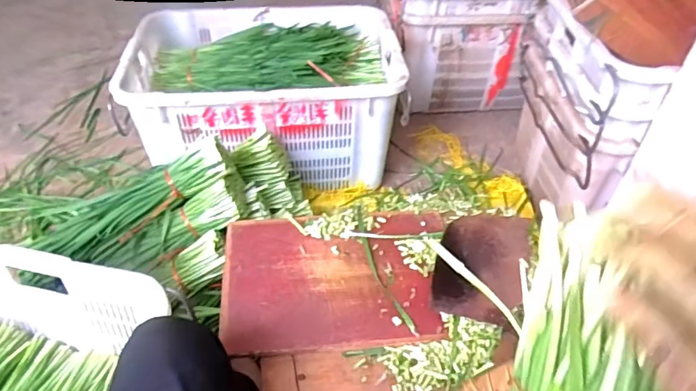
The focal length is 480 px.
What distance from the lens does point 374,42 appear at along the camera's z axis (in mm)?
1263

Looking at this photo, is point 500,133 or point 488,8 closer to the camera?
point 488,8

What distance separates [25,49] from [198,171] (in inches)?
46.25

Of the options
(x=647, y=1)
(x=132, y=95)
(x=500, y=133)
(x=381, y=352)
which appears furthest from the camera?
(x=500, y=133)

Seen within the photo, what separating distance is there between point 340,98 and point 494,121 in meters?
0.634

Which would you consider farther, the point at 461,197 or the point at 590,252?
the point at 461,197

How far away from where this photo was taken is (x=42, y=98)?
1517 millimetres

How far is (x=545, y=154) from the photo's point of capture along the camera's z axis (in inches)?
43.73

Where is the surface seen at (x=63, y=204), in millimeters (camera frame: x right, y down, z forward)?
(-692, 23, 1178)

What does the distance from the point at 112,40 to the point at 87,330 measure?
1.343m

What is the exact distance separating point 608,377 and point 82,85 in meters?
1.663

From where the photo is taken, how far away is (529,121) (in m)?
1.210

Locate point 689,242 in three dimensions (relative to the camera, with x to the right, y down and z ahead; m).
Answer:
(0.165, 0.023, 0.234)

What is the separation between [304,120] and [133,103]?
0.359 metres

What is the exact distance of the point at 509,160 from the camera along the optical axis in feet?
4.481

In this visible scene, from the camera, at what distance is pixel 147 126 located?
1.055 metres

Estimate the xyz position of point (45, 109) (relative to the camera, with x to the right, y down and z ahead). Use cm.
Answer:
(-95.4, -27.1, 152.1)

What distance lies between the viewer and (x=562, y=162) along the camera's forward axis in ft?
3.386

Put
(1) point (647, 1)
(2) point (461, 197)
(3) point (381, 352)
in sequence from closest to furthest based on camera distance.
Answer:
(3) point (381, 352), (1) point (647, 1), (2) point (461, 197)

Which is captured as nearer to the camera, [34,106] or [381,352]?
[381,352]

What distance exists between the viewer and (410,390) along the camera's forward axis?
0.644m

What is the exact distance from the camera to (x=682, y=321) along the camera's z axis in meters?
0.220

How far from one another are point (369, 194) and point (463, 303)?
23.19 inches
